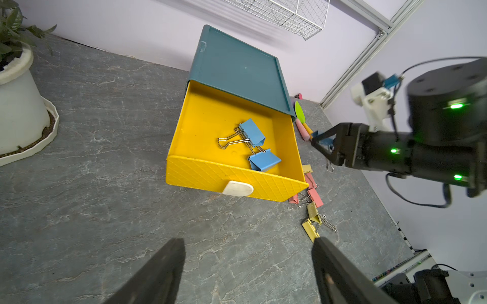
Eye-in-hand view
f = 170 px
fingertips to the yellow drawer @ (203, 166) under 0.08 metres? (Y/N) N
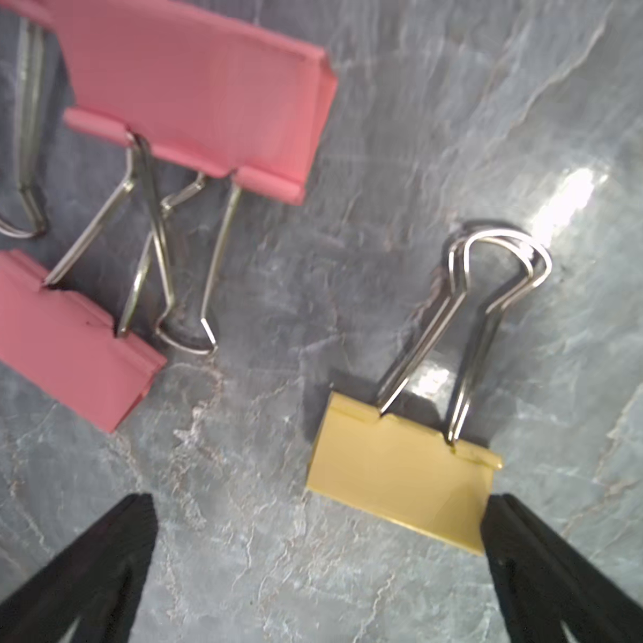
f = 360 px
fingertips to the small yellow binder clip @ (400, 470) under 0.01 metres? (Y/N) N
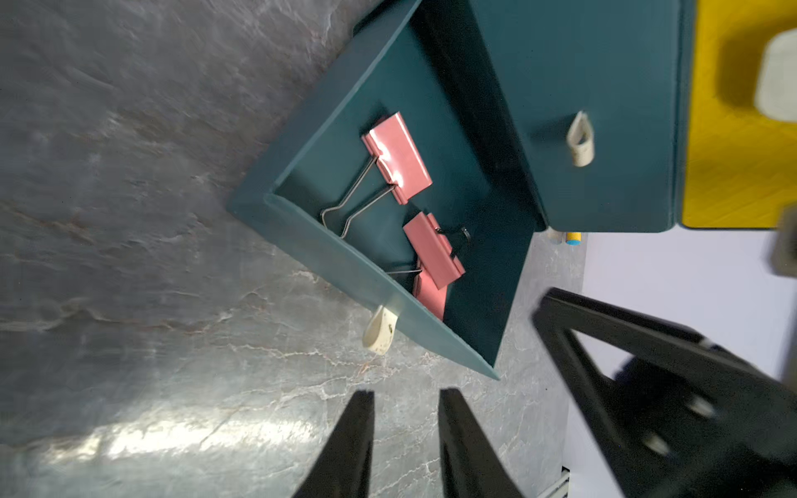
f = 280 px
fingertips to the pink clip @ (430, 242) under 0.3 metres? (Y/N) Y
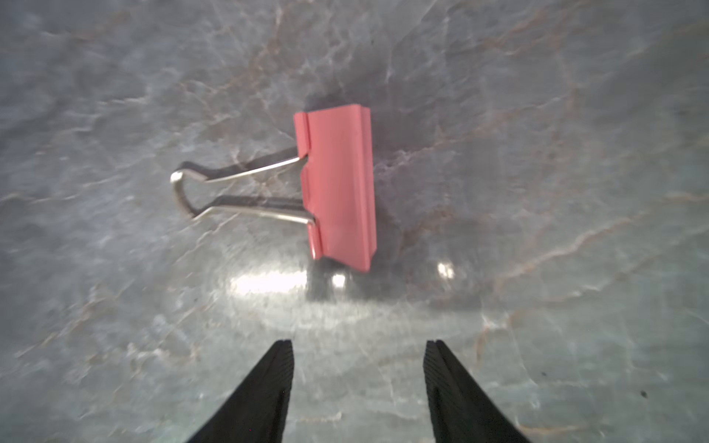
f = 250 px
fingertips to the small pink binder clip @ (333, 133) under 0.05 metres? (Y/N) N
